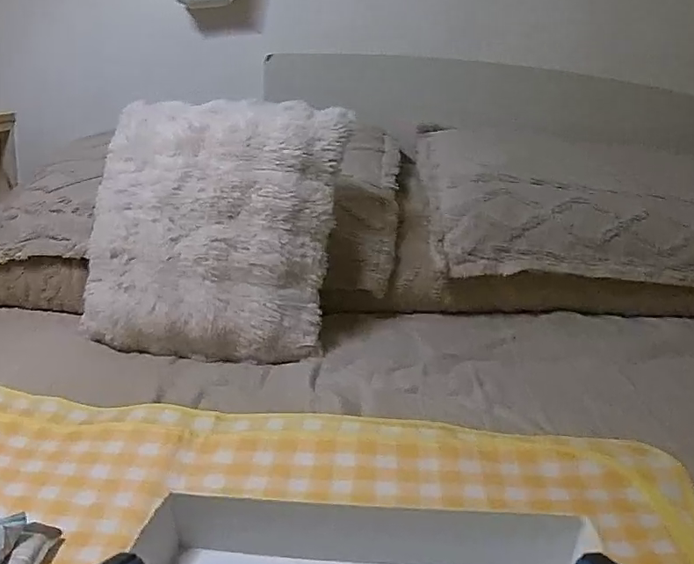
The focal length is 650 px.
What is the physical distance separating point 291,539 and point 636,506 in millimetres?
308

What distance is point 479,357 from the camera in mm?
845

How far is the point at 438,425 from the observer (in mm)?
654

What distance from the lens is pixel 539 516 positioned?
43.7 centimetres

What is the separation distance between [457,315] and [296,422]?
421mm

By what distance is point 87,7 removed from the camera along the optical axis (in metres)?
1.226

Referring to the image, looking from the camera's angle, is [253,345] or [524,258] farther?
[524,258]

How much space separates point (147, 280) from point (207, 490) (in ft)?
1.249

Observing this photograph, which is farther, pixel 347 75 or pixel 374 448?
pixel 347 75

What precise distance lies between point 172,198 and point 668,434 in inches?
26.77

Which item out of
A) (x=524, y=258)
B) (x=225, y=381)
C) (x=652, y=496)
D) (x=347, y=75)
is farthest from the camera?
(x=347, y=75)

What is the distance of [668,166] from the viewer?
1.166 m

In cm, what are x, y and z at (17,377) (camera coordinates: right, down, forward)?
(-42.7, 10.8, 76.5)

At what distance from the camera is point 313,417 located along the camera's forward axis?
66.4 cm

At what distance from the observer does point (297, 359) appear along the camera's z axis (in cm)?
82.9

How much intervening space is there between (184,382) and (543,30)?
0.994m

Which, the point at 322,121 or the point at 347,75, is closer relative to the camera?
the point at 322,121

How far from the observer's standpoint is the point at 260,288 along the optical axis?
2.712 feet

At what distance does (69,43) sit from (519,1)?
0.925 meters

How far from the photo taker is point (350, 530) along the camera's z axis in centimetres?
45.2

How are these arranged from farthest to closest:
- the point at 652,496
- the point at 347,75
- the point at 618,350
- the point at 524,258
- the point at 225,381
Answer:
the point at 347,75
the point at 524,258
the point at 618,350
the point at 225,381
the point at 652,496

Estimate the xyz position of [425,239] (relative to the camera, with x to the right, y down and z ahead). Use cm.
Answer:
(12.1, -6.7, 101.4)

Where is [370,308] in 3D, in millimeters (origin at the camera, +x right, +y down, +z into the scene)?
(35, 41, 998)
